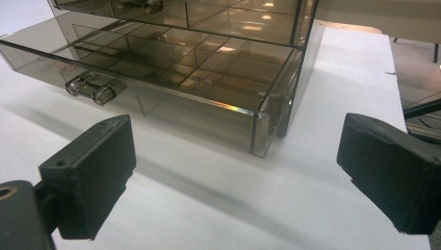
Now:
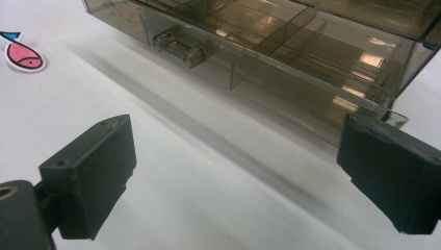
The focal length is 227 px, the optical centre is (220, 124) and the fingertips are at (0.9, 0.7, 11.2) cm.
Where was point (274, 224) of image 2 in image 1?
[199, 235]
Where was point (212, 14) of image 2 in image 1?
[136, 51]
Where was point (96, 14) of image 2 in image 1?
[21, 71]
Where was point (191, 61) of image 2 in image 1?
[100, 100]
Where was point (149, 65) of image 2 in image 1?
[85, 108]
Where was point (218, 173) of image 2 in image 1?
[148, 197]
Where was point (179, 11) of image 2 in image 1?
[101, 54]
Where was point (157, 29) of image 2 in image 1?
[72, 76]
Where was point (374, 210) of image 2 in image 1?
[296, 201]
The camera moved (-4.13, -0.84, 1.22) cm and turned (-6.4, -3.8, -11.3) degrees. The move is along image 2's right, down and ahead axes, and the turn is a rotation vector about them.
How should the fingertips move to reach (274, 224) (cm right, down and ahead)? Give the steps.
Same point in image 1: (199, 235)
Lens distortion: small
Without the rotation = (199, 235) rotated by (6.4, 3.8, 11.3) degrees = (197, 200)
Parallax in x = 197 - 274 = -77 px
Pixels from centre = 197 - 220 = -23 px
Depth = (focal length * move right - pixels from centre * move ahead) / parallax = (227 * (-4.13) - (-23) * 1.22) / (-77) = (-937.51 - (-28.06)) / (-77) = -909.45 / (-77) = 11.8 cm
Right of the camera = (x - centre x) * depth / focal length = (274 - 220) * 11.8 / 227 = 2.8 cm
Down from the camera = (y - centre y) * depth / focal length = (224 - 124) * 11.8 / 227 = 5.2 cm
Offset = (right, down, depth) - fingertips = (2.8, 5.2, 11.8) - (0.9, 0.7, 11.2) = (1.9, 4.5, 0.6) cm
Between the fingers? no
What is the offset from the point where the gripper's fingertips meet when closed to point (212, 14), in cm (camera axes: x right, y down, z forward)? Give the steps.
Same point in image 1: (136, 51)
Lens distortion: small
Without the rotation = (136, 51) rotated by (6.4, 3.8, 11.3) degrees = (168, 10)
Parallax in x = 168 - 212 = -44 px
Pixels from centre = 168 - 220 = -52 px
Depth = (focal length * move right - pixels from centre * move ahead) / parallax = (227 * (-4.13) - (-52) * 1.22) / (-44) = (-937.51 - (-63.44)) / (-44) = -874.07 / (-44) = 19.9 cm
Right of the camera: about -0.7 cm
Down from the camera: about -9.8 cm
Offset = (right, down, depth) - fingertips = (-0.7, -9.8, 19.9) - (0.9, 0.7, 11.2) = (-1.6, -10.5, 8.7) cm
Between the fingers? no
